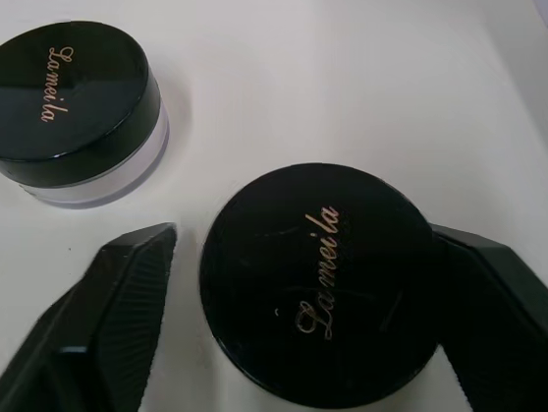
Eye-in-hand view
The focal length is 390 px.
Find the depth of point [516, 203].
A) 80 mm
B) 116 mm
B) 116 mm
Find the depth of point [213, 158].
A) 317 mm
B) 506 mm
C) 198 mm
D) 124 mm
D) 124 mm
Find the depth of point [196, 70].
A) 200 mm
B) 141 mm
B) 141 mm
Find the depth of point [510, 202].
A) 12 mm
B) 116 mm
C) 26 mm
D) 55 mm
B) 116 mm
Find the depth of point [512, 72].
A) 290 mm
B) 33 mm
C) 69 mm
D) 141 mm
D) 141 mm
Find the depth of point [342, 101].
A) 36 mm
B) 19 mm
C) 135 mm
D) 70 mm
C) 135 mm
